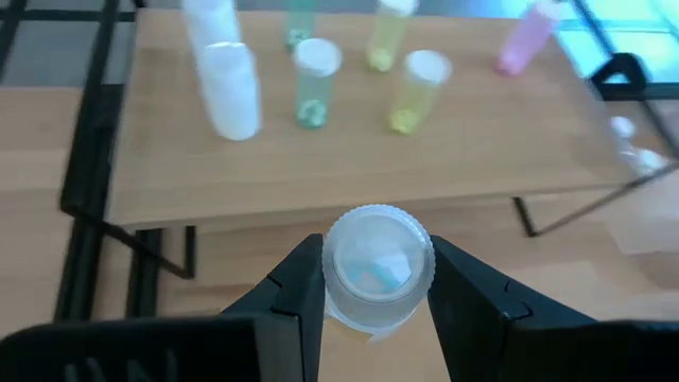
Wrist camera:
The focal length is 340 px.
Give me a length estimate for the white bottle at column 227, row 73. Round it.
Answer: 6 cm
